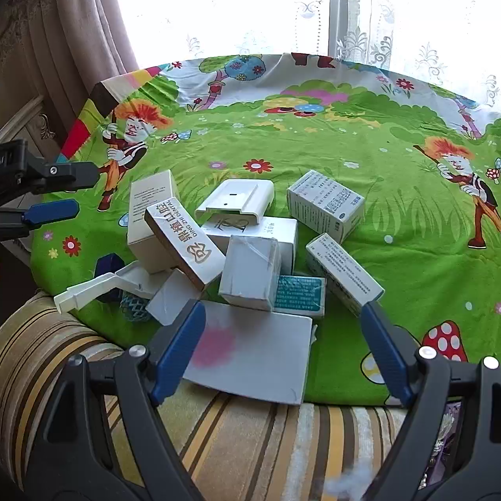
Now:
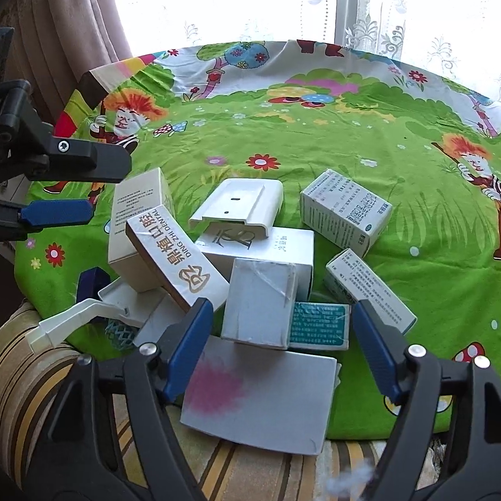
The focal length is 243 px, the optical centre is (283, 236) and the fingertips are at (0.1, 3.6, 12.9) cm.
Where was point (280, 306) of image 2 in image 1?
[264, 268]
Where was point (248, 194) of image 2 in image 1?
[244, 191]
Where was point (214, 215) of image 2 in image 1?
[216, 206]
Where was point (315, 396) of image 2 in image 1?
[294, 350]
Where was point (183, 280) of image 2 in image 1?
[190, 254]
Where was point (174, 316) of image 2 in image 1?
[181, 285]
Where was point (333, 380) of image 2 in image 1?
[309, 336]
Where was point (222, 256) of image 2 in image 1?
[221, 237]
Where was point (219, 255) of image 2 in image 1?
[219, 236]
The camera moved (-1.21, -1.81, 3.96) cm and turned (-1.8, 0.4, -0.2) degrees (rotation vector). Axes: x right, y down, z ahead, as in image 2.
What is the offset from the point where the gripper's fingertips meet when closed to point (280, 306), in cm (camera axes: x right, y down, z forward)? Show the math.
Same point in image 1: (264, 268)
Lens distortion: small
Without the rotation = (264, 268) rotated by (1.8, -0.4, 0.2) degrees = (262, 260)
Parallax in y = 260 − 306 = -46 px
Pixels from centre = 260 − 236 = 24 px
Depth = (focal length × move down − pixels from centre × move ahead) ÷ parallax = (243 × (-1.81) − 24 × 3.96) ÷ (-46) = (-439.83 − 95.04) ÷ (-46) = -534.87 ÷ (-46) = 11.6 cm
Right of the camera = (x − centre x) × depth ÷ focal length = (280 − 283) × 11.6 ÷ 243 = -0.1 cm
Down from the camera = (y − centre y) × depth ÷ focal length = (306 − 236) × 11.6 ÷ 243 = 3.3 cm
Offset = (right, down, depth) − fingertips = (-0.1, 3.3, 11.6) − (0.1, 3.6, 12.9) = (-0.2, -0.3, -1.3) cm
Between the fingers? yes
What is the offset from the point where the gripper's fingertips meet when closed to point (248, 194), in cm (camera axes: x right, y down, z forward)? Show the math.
Same point in image 1: (244, 191)
Lens distortion: small
Without the rotation = (244, 191) rotated by (1.8, -0.4, 0.2) degrees = (242, 183)
Parallax in y = 183 − 194 = -11 px
Pixels from centre = 183 − 236 = -53 px
Depth = (focal length × move down − pixels from centre × move ahead) ÷ parallax = (243 × (-1.81) − (-53) × 3.96) ÷ (-11) = (-439.83 − (-209.88)) ÷ (-11) = -229.95 ÷ (-11) = 20.9 cm
Right of the camera = (x − centre x) × depth ÷ focal length = (248 − 283) × 20.9 ÷ 243 = -3.0 cm
Down from the camera = (y − centre y) × depth ÷ focal length = (194 − 236) × 20.9 ÷ 243 = -3.6 cm
Offset = (right, down, depth) − fingertips = (-3.0, -3.6, 20.9) − (0.1, 3.6, 12.9) = (-3.1, -7.2, 8.0) cm
Between the fingers? no
